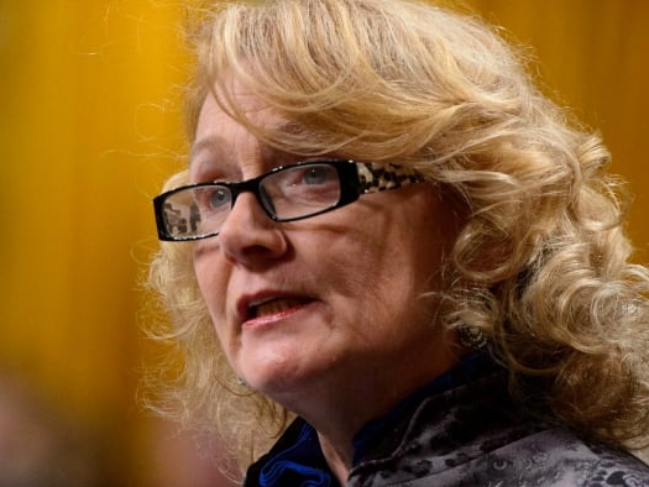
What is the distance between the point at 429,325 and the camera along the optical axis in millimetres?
2687

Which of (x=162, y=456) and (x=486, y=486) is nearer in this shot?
(x=486, y=486)

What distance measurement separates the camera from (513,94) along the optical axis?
9.38ft

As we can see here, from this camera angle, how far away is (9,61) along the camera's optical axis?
22.2ft

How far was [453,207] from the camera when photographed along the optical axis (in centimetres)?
274

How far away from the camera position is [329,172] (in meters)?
2.64

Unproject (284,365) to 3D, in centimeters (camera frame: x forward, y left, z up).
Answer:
(257, 4, -13)

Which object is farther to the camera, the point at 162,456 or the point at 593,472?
the point at 162,456

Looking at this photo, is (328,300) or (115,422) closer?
(328,300)

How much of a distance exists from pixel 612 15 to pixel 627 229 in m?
0.51

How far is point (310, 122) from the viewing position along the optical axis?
2646mm

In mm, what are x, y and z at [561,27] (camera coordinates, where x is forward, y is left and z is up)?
(5872, -565, 514)

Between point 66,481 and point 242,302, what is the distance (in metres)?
3.35

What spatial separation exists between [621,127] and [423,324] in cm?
317

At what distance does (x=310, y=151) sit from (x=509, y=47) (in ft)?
1.95

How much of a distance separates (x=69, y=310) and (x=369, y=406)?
12.7ft

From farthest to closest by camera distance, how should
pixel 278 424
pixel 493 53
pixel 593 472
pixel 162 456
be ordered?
pixel 162 456 > pixel 278 424 > pixel 493 53 > pixel 593 472

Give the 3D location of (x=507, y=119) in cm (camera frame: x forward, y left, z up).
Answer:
(278, -21, 14)

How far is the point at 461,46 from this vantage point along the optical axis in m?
2.86

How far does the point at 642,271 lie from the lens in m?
2.91

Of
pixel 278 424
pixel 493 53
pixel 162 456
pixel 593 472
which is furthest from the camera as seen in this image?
pixel 162 456

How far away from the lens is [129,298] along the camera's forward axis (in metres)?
6.38

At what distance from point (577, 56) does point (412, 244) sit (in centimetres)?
326
